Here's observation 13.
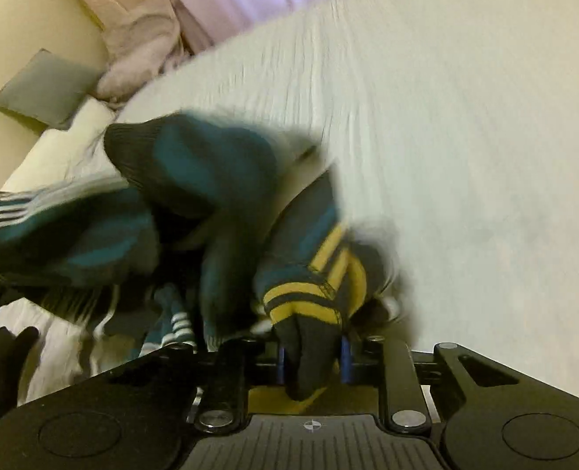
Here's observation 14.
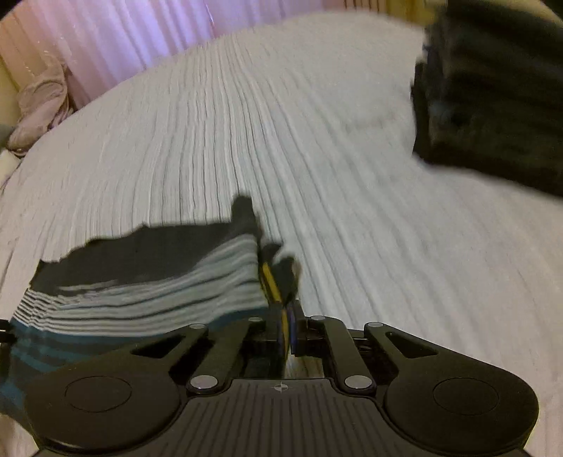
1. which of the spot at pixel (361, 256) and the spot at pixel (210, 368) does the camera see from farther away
spot at pixel (361, 256)
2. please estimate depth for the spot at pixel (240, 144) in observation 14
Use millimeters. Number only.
366
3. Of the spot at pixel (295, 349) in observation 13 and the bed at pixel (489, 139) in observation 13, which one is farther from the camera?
bed at pixel (489, 139) in observation 13
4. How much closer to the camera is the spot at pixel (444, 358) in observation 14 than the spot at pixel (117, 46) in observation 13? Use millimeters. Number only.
1105
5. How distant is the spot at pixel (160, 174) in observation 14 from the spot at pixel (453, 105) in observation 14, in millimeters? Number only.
419
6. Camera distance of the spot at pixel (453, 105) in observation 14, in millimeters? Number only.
225
